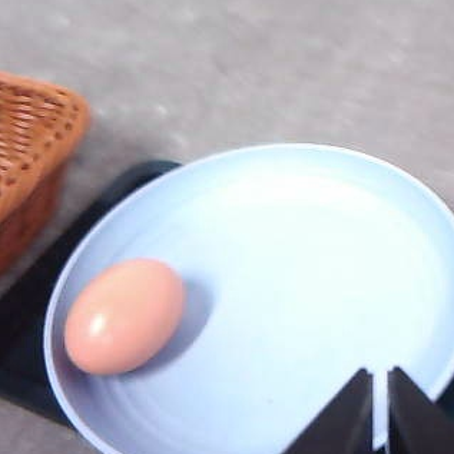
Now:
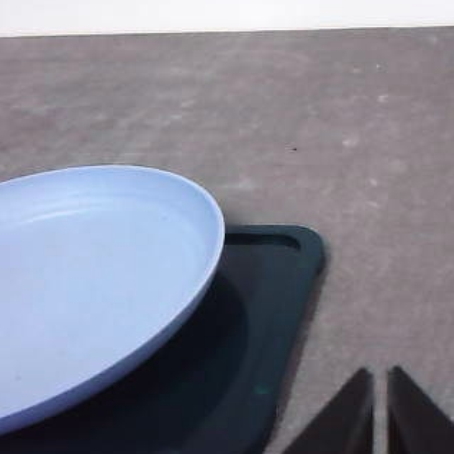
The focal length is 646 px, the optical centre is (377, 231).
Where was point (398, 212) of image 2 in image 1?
out of view
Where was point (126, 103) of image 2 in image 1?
[341, 26]
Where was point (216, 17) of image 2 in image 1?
out of view
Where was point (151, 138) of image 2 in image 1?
[370, 85]
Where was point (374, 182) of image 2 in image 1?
out of view
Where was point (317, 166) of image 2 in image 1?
out of view
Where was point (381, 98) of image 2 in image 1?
out of view
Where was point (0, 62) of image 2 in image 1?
out of view
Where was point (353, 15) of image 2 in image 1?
out of view
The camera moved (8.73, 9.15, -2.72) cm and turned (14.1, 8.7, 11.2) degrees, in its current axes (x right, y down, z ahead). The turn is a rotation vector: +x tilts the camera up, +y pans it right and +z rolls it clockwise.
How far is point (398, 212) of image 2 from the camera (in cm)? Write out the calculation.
Same point in image 1: out of view, so can't triangulate
Depth ≈ 38.9 cm
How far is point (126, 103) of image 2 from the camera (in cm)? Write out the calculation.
Same point in image 1: (341, 26)
Lens distortion: small
Corrected for the turn = (341, 26) rotated by (-14.1, -8.7, -11.2) degrees = (222, 208)
Parallax in y = 208 − 103 = 105 px
Pixels from centre = 208 − 231 = -23 px
Depth = (focal length × move down − pixels from centre × move ahead) / parallax = (646 × 9.15 − (-23) × (-2.72)) / 105 = (5910.9 − 62.56) / 105 = 5848.34 / 105 = 55.7 cm
